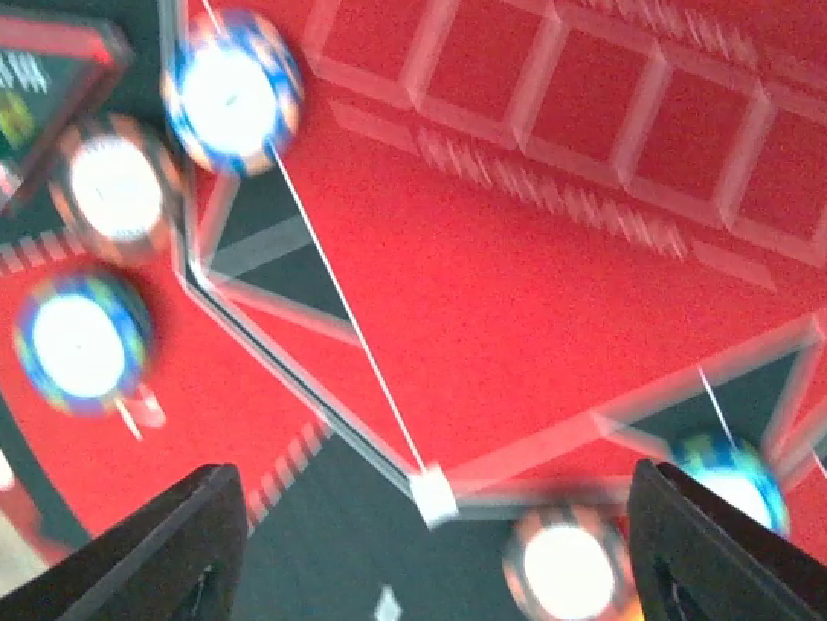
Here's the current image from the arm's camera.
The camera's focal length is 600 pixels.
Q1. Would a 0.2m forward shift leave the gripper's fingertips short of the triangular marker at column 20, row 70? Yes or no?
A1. no

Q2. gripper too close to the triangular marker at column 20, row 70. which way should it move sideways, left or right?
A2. right

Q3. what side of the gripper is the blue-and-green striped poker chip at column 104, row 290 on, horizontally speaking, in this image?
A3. left

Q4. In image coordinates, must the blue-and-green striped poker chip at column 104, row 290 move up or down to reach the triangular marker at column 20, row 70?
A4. up

